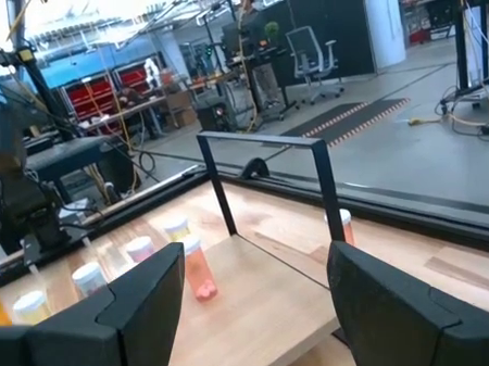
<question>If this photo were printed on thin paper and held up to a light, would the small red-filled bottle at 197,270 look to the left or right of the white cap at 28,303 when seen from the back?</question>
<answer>left</answer>
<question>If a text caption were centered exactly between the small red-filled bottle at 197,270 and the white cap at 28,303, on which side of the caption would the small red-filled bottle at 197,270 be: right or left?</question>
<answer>right</answer>
